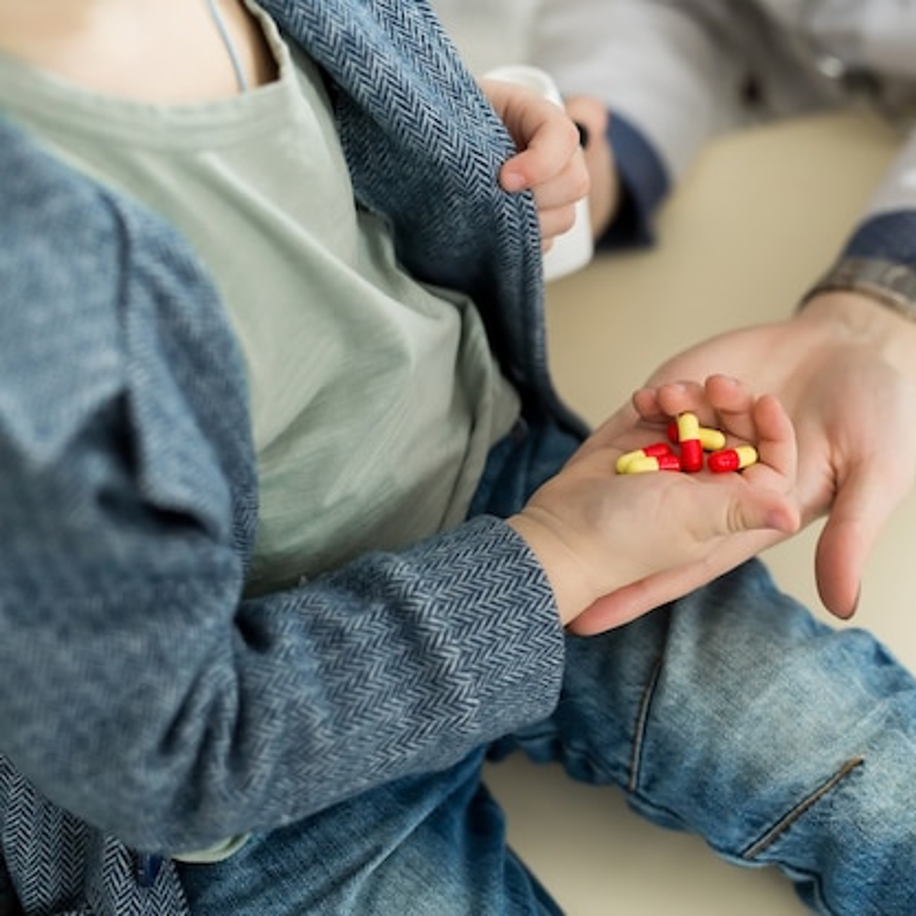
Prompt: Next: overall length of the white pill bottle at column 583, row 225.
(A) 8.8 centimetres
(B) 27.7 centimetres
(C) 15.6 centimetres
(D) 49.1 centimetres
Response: A

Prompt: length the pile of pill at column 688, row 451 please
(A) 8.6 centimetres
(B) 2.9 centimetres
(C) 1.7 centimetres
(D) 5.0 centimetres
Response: D

